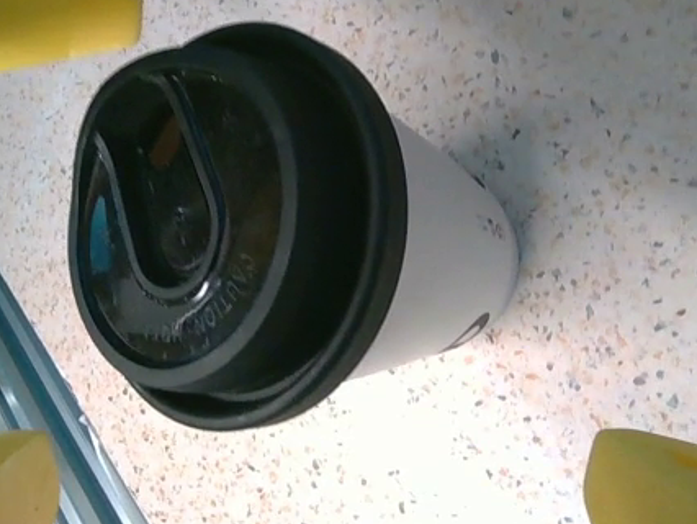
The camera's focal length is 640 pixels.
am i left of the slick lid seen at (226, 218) no
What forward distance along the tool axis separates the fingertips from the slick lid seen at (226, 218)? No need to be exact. For the fingertips to be even with the slick lid seen at (226, 218), the arm must advance 4 cm.
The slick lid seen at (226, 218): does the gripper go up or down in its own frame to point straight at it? In the gripper frame, the vertical direction toward the slick lid seen at (226, 218) is up.
